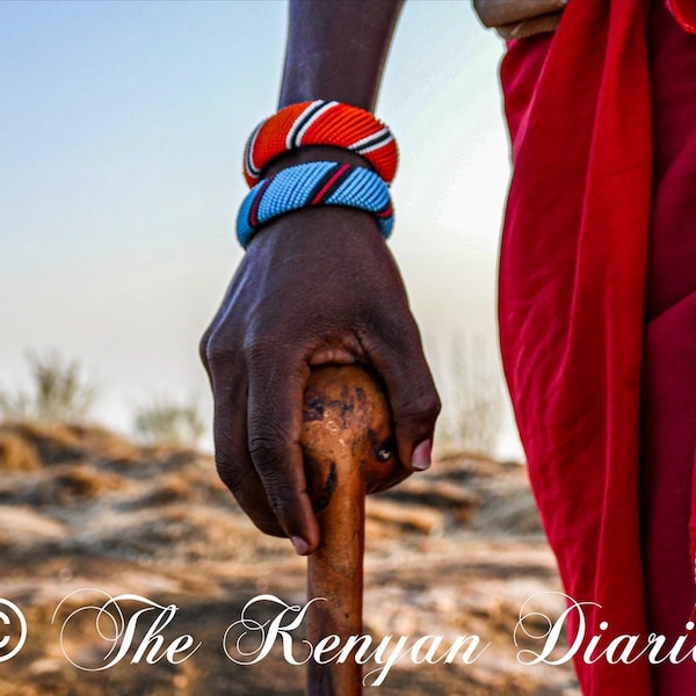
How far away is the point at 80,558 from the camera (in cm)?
375

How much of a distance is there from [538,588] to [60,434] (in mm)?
6627

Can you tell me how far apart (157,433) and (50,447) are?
6.11ft

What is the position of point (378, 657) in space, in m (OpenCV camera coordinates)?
(0.09, 0.87, 2.54)

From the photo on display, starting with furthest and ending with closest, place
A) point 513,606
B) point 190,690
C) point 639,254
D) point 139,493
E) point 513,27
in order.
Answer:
point 139,493
point 513,606
point 190,690
point 513,27
point 639,254

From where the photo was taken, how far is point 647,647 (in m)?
1.01

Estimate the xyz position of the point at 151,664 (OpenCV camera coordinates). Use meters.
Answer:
(-0.52, 0.84, 2.41)

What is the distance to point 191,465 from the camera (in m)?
7.41

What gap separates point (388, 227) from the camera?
132 cm

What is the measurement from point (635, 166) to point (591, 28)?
8.8 inches

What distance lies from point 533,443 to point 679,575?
28 cm

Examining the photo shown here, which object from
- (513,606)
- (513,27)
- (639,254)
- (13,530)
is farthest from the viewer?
(13,530)

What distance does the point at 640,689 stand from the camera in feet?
3.39

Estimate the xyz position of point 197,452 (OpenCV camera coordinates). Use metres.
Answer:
(-1.32, 0.92, 7.97)

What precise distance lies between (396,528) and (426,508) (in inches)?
22.2

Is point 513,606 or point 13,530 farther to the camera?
point 13,530

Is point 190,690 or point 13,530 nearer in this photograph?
point 190,690

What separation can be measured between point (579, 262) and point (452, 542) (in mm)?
4840

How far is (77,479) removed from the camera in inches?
269

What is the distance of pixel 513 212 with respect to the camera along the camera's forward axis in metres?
1.23

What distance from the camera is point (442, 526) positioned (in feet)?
20.7

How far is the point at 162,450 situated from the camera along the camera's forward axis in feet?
27.4

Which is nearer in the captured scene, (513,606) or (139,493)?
(513,606)
